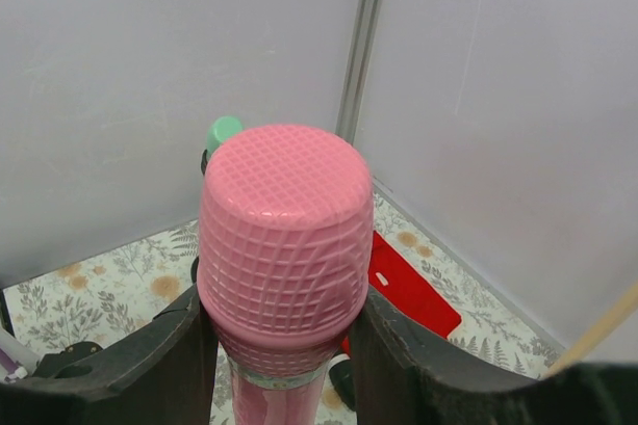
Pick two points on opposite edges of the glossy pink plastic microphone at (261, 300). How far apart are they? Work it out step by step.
Physical size ≈ 4.0 cm
Edges: (199, 297), (363, 305)
Size in the image = √((363 - 199)² + (305 - 297)²) = 164 px
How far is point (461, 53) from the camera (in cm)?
69.3
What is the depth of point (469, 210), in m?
0.788
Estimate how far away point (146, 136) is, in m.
0.733
